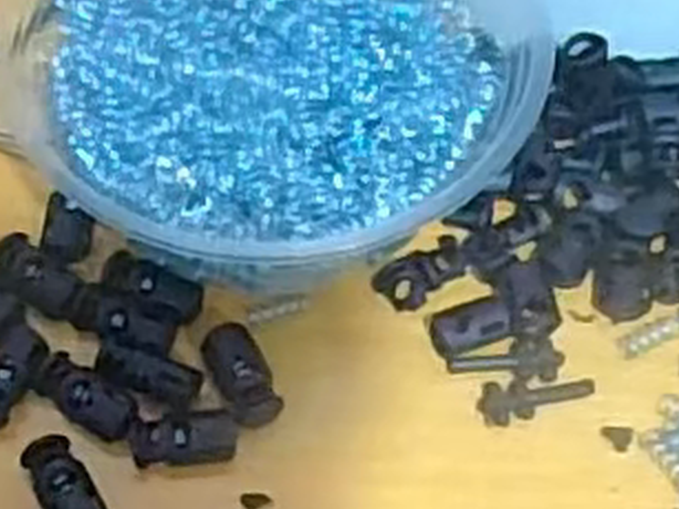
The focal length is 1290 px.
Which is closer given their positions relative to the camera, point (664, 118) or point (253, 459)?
point (253, 459)

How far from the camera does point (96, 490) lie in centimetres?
31.7

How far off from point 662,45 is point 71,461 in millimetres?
208

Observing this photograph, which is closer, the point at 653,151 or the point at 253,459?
the point at 253,459

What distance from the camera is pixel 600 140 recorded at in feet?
1.236

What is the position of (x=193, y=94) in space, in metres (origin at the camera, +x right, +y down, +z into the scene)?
(-0.038, -0.042, 0.343)

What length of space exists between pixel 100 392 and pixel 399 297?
0.281 ft

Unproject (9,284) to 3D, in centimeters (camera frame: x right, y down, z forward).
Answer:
(-8.9, 0.8, 34.4)

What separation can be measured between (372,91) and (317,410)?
85 millimetres

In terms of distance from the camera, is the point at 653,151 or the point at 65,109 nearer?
the point at 65,109

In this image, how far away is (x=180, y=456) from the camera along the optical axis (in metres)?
0.322

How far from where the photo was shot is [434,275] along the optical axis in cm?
35.7

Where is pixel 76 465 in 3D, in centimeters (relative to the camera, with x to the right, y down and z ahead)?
(-6.6, 5.2, 31.6)

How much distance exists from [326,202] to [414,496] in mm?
77

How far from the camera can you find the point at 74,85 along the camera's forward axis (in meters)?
0.334

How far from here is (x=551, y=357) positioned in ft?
1.138

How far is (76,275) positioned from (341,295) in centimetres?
7.2

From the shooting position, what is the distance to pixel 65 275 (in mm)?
347

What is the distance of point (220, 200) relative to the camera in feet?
1.037

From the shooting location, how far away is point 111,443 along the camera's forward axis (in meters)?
0.327

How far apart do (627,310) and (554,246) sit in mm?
26
